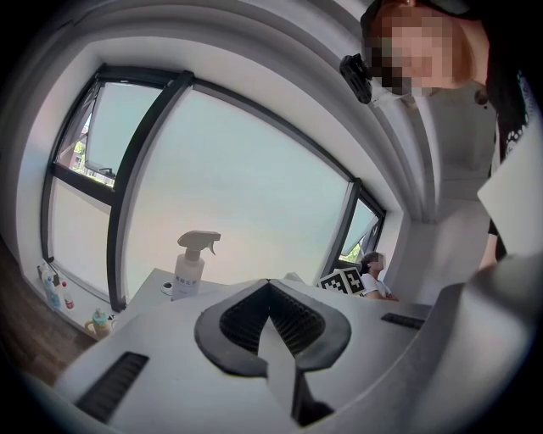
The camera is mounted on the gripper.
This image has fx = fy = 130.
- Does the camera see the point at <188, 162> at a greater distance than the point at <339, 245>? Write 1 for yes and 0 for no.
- 0
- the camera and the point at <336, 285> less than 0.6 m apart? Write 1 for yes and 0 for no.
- 1
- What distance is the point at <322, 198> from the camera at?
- 1.067 m
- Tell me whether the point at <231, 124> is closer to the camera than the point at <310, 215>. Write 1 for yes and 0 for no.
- 1
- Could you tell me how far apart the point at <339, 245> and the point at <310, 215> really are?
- 0.409 m
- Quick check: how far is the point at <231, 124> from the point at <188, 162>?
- 0.371 m
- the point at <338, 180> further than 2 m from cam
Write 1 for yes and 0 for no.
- 0
